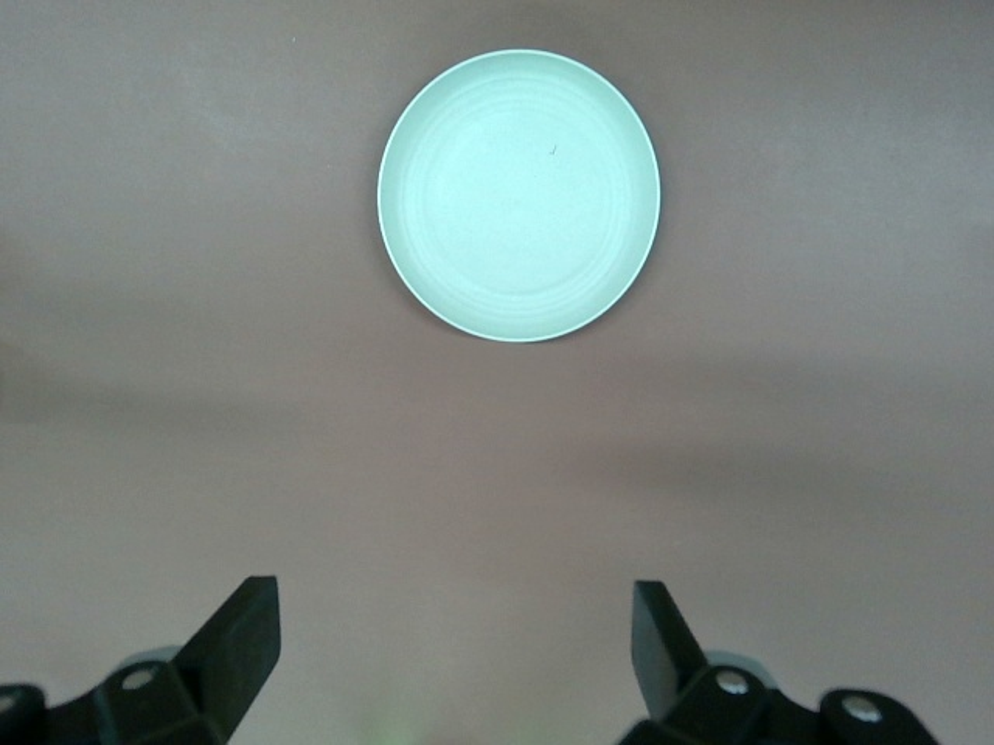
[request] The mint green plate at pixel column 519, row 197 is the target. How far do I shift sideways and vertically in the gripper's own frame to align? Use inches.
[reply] You'd move 1.2 in to the right and 6.6 in up.
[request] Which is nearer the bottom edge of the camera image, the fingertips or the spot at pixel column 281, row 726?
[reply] The spot at pixel column 281, row 726 is nearer the bottom of the camera image than the fingertips.
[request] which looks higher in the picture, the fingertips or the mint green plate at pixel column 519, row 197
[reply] In the picture, the mint green plate at pixel column 519, row 197 appears higher than the fingertips.
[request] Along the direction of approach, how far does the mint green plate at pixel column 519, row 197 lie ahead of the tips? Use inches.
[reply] Roughly 14.0 in.
